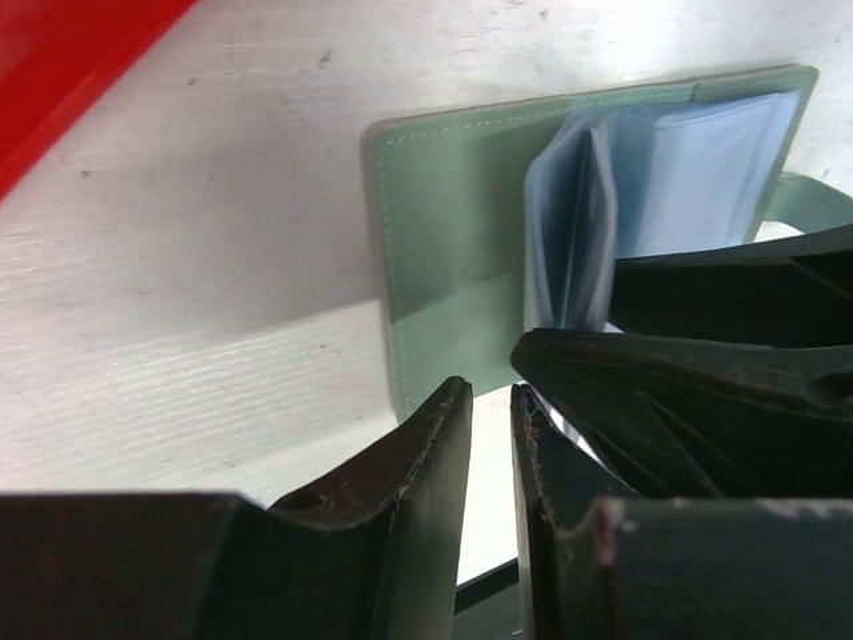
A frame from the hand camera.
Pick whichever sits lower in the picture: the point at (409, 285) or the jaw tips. The jaw tips.
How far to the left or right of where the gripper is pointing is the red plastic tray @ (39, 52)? 0.076 metres left.
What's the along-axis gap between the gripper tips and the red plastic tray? 0.016 metres.
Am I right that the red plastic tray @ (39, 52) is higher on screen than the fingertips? Yes.
